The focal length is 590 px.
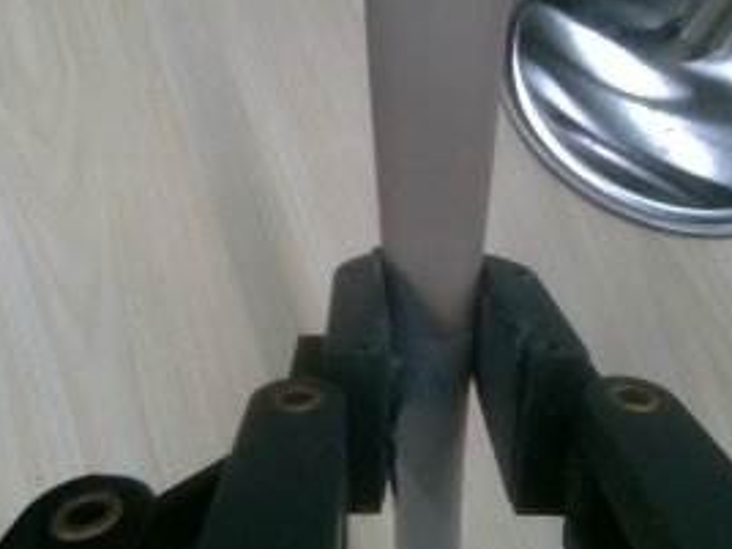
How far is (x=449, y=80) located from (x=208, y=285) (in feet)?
0.477

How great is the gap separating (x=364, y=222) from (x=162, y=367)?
8.2 cm

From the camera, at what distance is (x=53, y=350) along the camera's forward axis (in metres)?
0.191

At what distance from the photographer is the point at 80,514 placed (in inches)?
2.29

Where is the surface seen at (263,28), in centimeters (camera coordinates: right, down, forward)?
(-4.0, -9.6, 22.9)

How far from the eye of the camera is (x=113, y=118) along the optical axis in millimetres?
215

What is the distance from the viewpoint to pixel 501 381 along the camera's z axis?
85 millimetres

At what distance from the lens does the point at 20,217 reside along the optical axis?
0.203 metres

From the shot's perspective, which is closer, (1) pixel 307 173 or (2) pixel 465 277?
(2) pixel 465 277

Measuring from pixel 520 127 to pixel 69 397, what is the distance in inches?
7.07

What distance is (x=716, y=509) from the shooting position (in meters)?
0.054

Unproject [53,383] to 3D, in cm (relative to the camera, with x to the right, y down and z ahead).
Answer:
(-9.9, 3.5, 18.8)

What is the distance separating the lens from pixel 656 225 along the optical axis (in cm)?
20.9

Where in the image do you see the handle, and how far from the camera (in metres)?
[438, 99], 0.072 metres

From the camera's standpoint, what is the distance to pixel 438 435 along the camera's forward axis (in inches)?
4.20

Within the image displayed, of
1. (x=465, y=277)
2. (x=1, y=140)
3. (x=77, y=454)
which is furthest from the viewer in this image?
(x=1, y=140)

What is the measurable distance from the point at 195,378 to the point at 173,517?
13.2 cm

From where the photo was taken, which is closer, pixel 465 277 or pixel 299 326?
pixel 465 277
